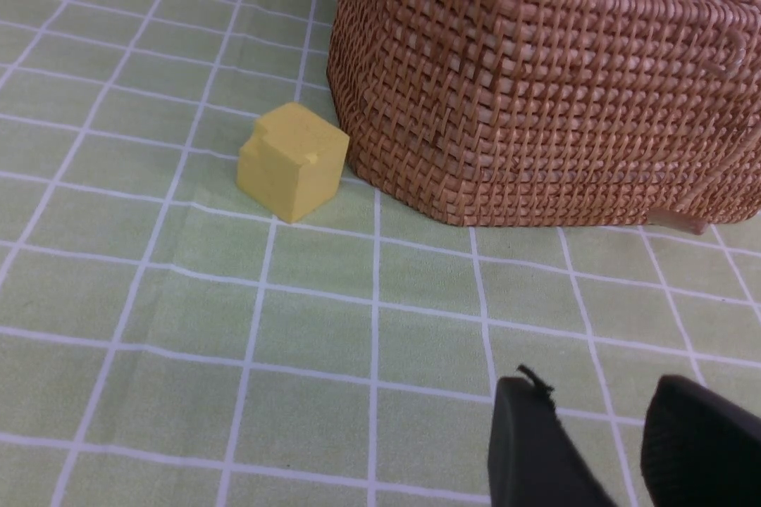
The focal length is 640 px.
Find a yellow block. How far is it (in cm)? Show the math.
Location: (292, 160)
Opposite edges: (263, 206), (321, 118)
Size in pixels = √((321 - 263)² + (206 - 118)²) = 105 px
Physical size ≈ 4.8 cm
Distance from the camera = focal length × physical size / size in pixels = 640 × 4.8 / 105 = 29.3 cm
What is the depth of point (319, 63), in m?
0.393
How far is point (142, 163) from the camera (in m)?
0.299
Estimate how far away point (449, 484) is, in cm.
22.3
